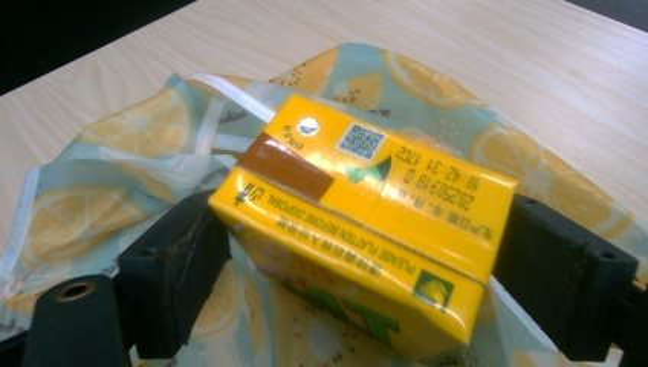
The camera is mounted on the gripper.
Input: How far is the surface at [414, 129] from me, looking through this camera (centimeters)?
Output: 14
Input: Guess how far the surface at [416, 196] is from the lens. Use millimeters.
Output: 75
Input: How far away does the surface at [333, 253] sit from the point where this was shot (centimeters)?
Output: 7
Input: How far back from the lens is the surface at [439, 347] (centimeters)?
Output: 6
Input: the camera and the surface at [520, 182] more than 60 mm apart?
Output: yep
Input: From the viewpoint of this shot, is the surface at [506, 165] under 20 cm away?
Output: yep
